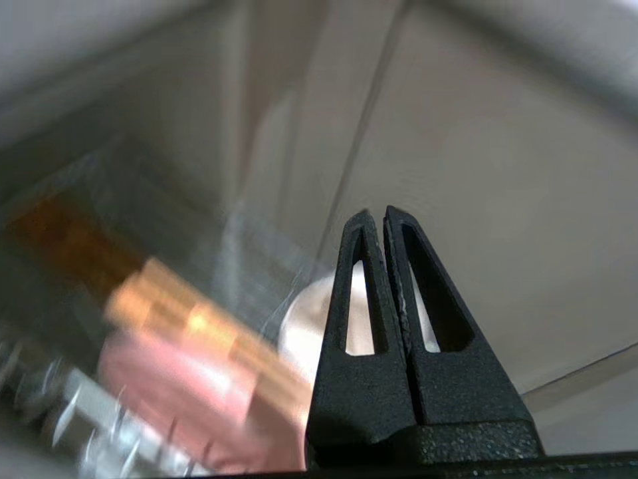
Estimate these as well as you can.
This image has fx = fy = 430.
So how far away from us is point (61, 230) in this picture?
14.7 in

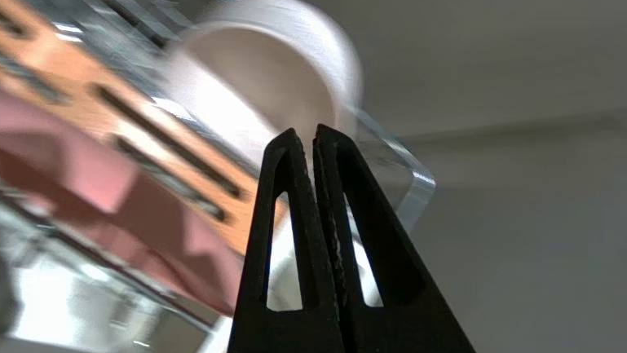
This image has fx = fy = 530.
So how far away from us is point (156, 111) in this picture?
12.2 in

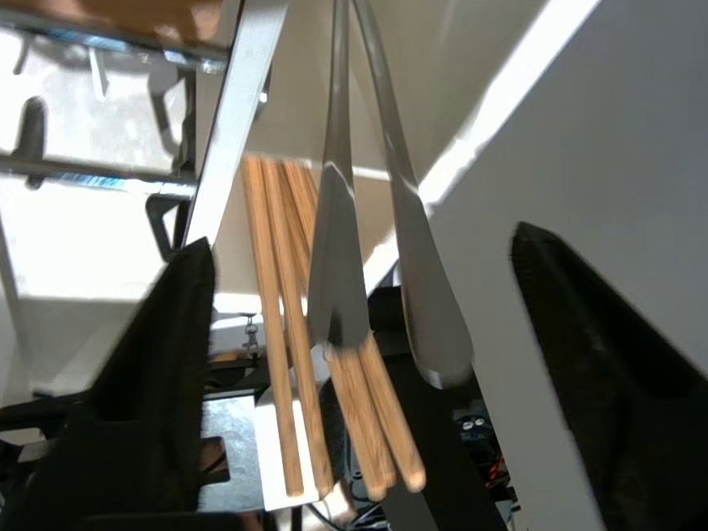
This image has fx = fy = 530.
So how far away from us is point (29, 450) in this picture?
16.5 in

